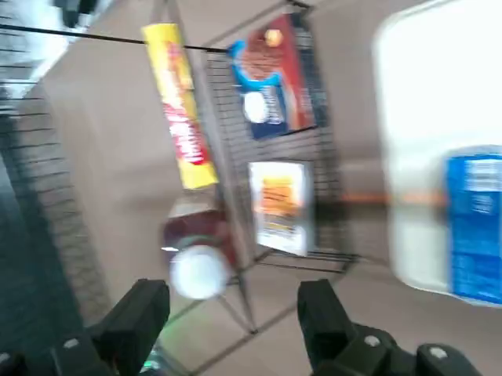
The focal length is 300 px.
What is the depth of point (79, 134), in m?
1.105
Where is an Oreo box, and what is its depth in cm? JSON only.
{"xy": [474, 168], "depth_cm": 32.7}
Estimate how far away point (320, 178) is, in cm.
51.4
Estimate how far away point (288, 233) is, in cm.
52.4
